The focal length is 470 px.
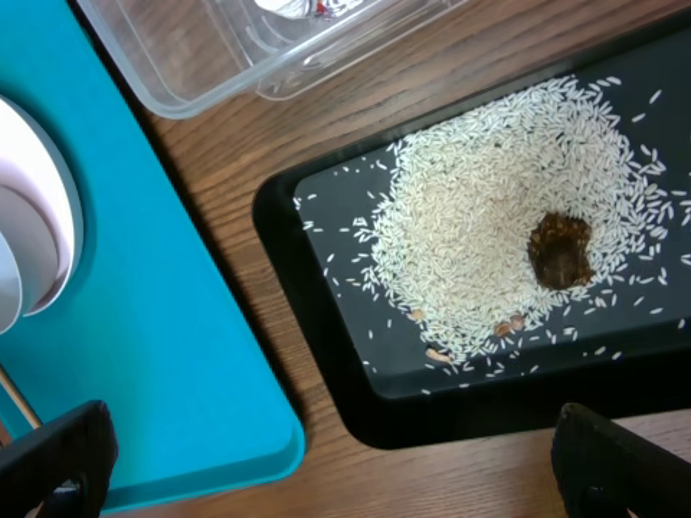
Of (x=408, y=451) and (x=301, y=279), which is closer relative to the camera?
(x=301, y=279)

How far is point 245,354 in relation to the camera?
0.352 m

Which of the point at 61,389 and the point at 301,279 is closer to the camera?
the point at 301,279

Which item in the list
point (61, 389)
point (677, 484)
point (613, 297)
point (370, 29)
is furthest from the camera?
point (61, 389)

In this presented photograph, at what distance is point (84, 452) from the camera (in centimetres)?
8.3

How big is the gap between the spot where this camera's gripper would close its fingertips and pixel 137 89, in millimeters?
161

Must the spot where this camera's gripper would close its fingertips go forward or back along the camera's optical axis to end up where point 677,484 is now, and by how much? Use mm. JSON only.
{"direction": "back", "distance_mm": 31}

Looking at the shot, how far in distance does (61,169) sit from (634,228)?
1.192 ft

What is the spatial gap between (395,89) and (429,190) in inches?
2.37

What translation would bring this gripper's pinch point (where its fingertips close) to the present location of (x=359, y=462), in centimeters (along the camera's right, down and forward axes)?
(1.4, 12.3, 26.6)

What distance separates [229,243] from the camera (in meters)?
0.325

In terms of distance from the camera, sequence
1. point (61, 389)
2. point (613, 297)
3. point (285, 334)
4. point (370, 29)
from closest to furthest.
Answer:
point (370, 29) < point (613, 297) < point (285, 334) < point (61, 389)

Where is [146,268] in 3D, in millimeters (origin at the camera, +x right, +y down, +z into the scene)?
(-151, 7, 349)

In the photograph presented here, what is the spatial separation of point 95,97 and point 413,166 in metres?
0.221

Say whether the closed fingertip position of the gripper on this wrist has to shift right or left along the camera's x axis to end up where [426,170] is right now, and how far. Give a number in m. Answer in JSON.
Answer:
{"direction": "right", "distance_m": 0.050}

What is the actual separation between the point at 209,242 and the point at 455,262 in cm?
16.9

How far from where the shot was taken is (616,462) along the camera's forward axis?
7.5 centimetres

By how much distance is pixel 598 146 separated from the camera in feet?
0.804

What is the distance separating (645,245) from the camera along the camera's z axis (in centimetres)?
25.6

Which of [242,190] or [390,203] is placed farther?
[242,190]

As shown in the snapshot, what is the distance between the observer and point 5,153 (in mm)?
339

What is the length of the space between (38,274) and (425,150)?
0.940 feet

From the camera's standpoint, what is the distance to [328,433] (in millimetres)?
359

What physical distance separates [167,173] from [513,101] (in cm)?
22.4

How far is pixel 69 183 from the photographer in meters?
0.325

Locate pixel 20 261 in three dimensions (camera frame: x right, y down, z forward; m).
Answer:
(-0.223, 0.001, 0.313)

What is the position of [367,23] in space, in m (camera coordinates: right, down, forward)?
(0.011, -0.122, 0.241)
